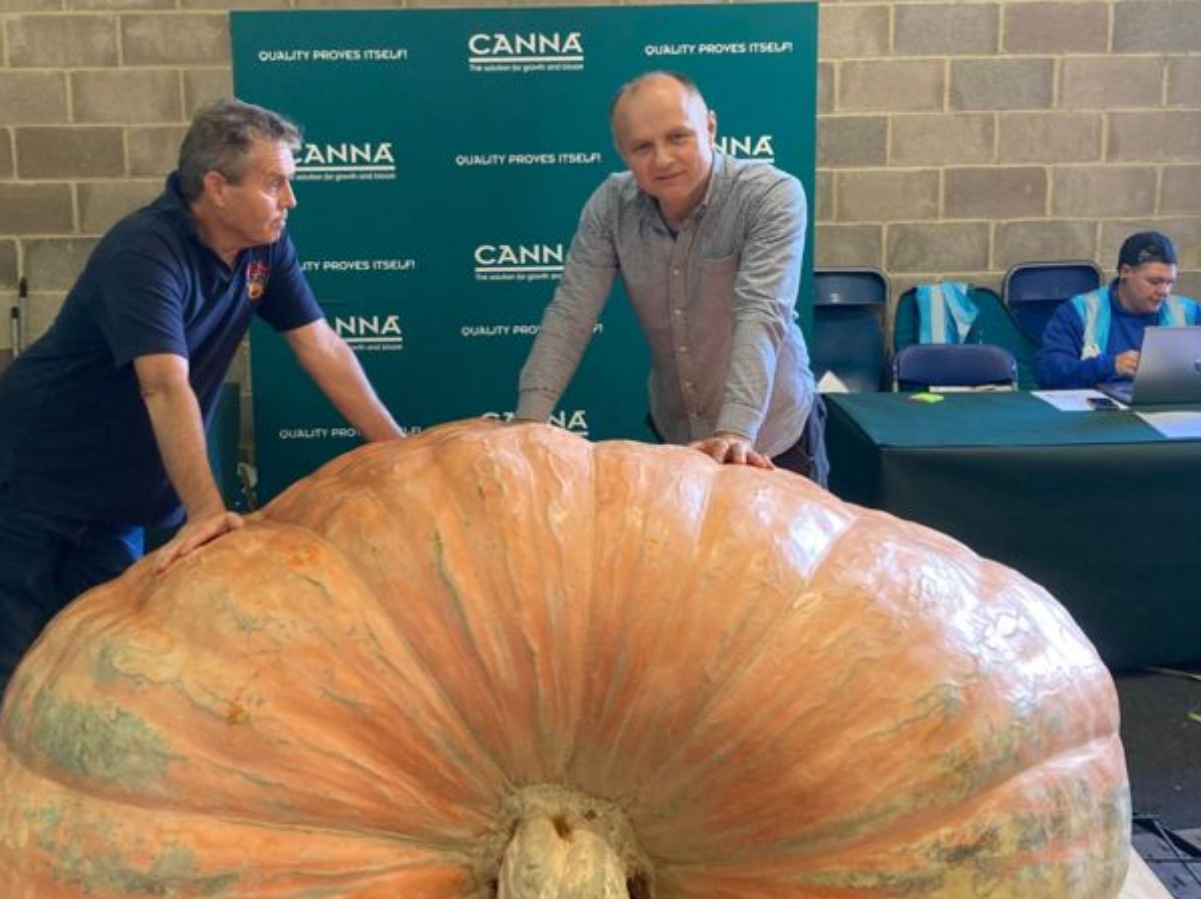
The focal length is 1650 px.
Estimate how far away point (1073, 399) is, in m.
4.379
